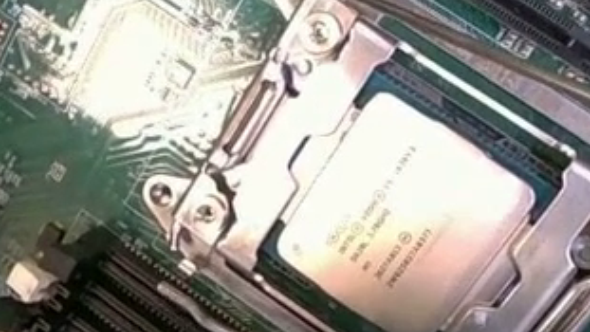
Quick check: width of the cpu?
About 1.4 inches, judging by the image.
